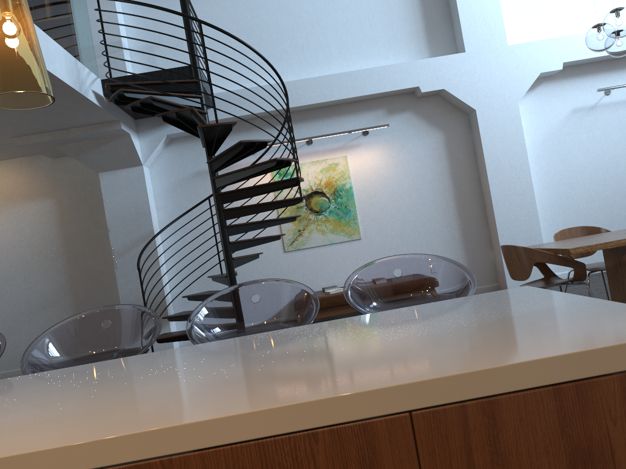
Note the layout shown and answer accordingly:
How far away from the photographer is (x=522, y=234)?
7.44 meters

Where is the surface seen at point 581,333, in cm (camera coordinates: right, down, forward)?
(55, 20, 111)

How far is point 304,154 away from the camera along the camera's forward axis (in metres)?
7.67

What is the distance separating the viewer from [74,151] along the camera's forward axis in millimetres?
6999

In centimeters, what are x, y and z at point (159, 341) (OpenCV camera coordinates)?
(-172, 120, 611)

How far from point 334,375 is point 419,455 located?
229 mm

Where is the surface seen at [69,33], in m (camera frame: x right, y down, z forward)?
(-2.48, -2.05, 5.51)

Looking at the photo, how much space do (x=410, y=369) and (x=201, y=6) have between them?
768 centimetres

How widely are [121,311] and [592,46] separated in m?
4.41

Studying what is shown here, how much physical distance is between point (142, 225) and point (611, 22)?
5.75m

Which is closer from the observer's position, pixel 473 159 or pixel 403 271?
pixel 403 271

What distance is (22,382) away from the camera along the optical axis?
1.69m

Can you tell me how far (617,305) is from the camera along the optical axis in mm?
1317

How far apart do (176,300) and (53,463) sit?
22.3ft

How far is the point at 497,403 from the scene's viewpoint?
3.22 feet

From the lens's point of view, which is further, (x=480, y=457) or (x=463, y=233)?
(x=463, y=233)

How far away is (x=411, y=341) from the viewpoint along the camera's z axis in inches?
51.6

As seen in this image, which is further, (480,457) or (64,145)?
(64,145)

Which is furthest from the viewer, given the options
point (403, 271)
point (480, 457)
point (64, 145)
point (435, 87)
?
point (435, 87)

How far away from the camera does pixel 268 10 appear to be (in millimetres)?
7697

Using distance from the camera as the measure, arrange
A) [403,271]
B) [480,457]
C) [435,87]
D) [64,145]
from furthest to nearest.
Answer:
[435,87], [64,145], [403,271], [480,457]

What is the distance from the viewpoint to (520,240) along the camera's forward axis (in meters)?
7.44

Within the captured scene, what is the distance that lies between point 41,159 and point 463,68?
5988 millimetres
